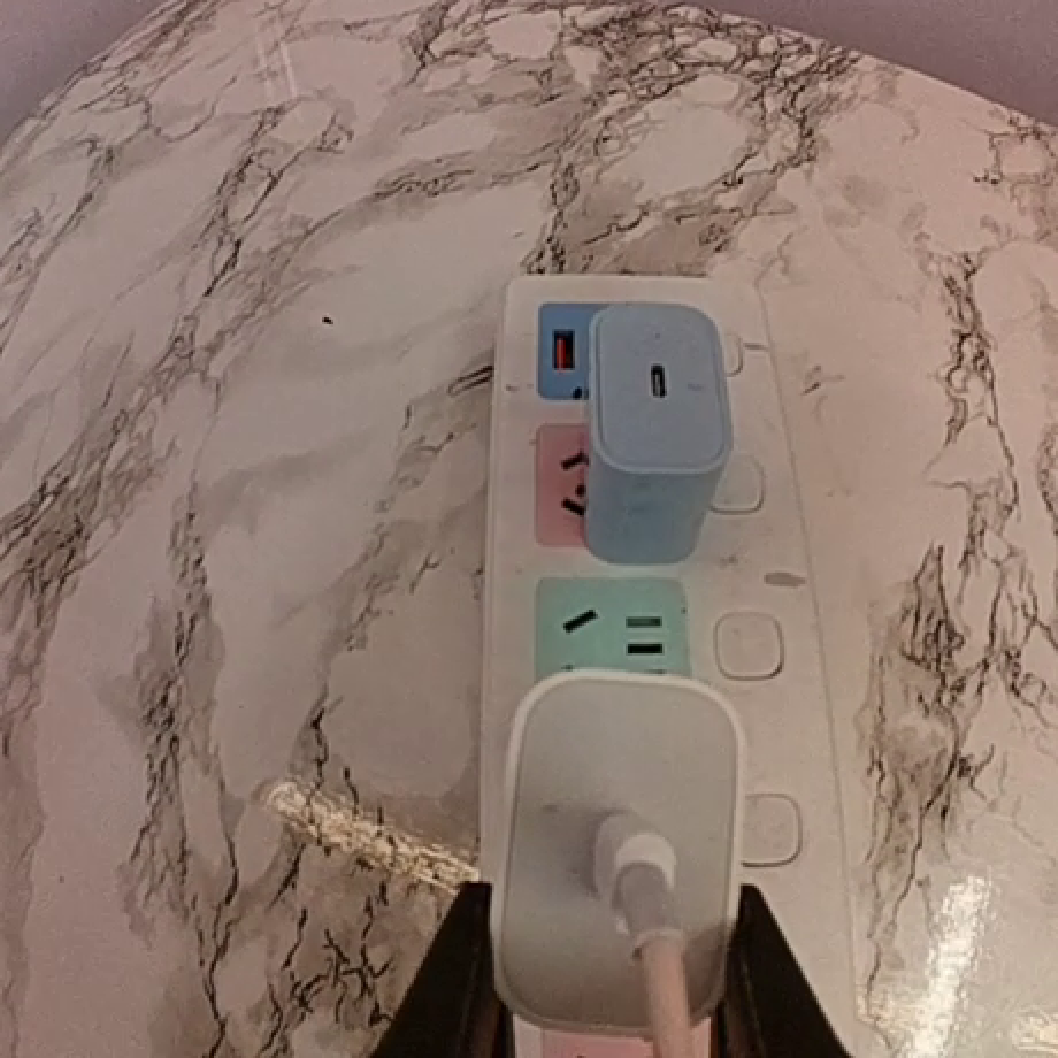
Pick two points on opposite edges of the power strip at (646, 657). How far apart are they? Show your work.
Real size ≈ 7.7 cm
Endpoints: (483, 666), (821, 648)
Size in pixels = sqrt((821 - 483)^2 + (666 - 648)^2) = 338 px
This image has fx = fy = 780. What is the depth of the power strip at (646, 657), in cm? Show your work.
Distance = focal length * real size / size in pixels = 780 * 7.7 / 338 = 17.8 cm
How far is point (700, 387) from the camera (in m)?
0.15
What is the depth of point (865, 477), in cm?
23.0
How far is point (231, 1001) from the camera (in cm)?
15.2
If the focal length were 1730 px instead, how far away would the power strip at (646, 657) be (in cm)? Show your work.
Distance = focal length * real size / size in pixels = 1730 * 7.7 / 338 = 39.4 cm
